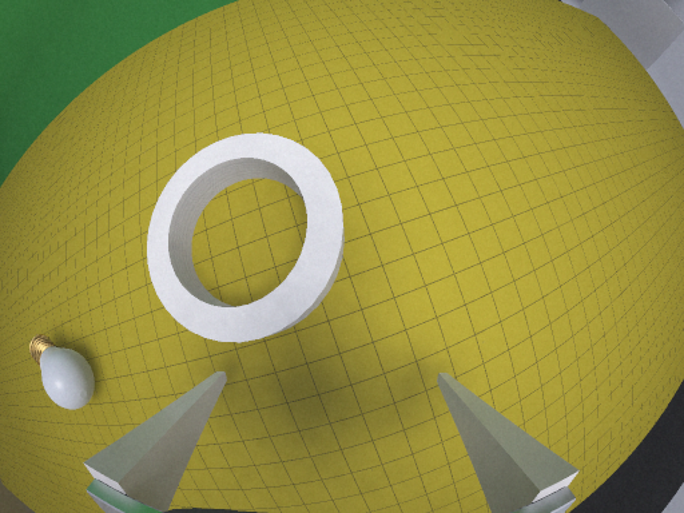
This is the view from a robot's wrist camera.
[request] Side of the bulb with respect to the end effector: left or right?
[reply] left
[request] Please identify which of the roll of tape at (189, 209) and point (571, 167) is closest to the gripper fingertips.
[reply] roll of tape
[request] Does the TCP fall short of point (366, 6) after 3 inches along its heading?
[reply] yes
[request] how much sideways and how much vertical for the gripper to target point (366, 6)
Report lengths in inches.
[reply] 1.3 right / 11.7 up
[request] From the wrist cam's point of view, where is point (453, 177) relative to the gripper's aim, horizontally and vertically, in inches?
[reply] 2.9 right / 3.8 up
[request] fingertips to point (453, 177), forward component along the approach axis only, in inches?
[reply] 2.0
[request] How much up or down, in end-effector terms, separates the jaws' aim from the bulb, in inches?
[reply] 0.7 down
